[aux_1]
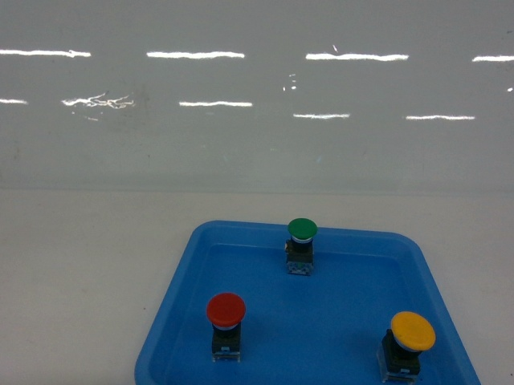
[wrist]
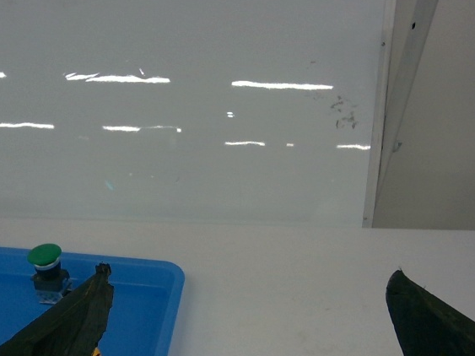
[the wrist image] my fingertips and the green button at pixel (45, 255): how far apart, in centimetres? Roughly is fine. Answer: 37 centimeters
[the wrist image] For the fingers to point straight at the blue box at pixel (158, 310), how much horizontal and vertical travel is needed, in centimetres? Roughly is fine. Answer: left by 9 centimeters, then down by 26 centimeters
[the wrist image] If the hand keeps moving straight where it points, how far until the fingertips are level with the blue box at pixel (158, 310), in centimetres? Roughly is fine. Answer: 23 centimeters
